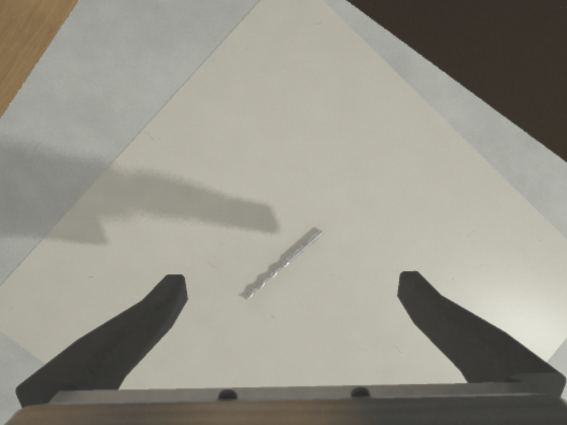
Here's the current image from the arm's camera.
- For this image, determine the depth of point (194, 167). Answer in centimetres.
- around 19.1 cm
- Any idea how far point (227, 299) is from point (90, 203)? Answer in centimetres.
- around 10.3 cm
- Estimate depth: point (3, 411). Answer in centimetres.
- around 18.6 cm
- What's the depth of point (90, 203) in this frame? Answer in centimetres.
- around 18.8 cm
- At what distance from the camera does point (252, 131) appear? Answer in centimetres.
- around 19.3 cm
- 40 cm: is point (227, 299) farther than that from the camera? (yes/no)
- no
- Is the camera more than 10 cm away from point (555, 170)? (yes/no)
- yes
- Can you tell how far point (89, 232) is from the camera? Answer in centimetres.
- around 18.8 cm
